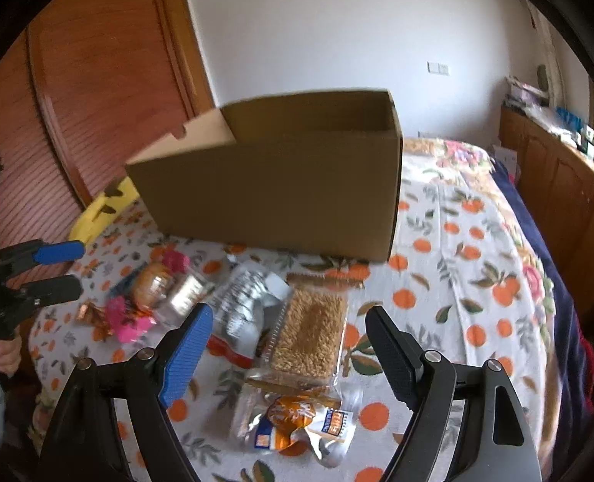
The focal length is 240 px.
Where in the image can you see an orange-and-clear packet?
(292, 423)

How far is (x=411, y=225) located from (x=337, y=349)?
0.170 metres

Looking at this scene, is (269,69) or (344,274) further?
(269,69)

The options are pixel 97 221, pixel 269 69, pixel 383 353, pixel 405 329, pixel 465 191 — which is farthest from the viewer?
pixel 269 69

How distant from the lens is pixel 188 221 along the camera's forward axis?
262mm

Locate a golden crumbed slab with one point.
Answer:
(309, 338)

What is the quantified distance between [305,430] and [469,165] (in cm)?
114.6

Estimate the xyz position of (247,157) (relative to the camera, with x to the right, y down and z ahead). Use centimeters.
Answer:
(-3.8, -6.5, 17.2)

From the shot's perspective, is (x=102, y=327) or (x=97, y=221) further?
(x=97, y=221)

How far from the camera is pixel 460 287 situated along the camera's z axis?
174 millimetres

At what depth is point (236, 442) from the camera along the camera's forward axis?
0.344 feet

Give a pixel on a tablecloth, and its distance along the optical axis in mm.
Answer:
(468,281), 176 mm

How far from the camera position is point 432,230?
232mm

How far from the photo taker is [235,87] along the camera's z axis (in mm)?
1754

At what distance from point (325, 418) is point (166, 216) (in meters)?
0.281

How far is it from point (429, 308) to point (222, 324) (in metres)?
0.169

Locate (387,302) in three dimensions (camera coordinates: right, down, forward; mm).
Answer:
(76, 51, 183)

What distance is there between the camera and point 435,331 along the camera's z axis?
0.503 ft

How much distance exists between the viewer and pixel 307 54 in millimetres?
1420

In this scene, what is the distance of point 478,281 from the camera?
0.173 meters
